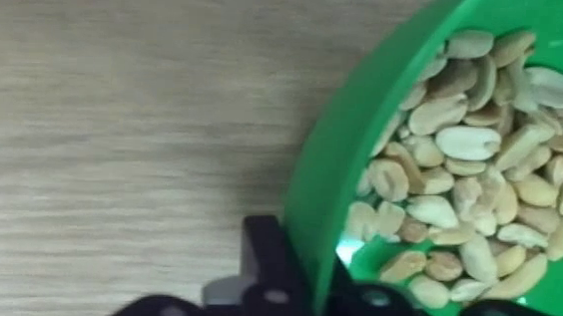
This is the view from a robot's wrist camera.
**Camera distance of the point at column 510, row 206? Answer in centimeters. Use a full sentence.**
The point at column 510, row 206 lies at roughly 21.7 centimetres from the camera.

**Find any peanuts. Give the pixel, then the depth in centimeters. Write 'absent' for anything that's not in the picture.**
column 475, row 185, 21.0 centimetres

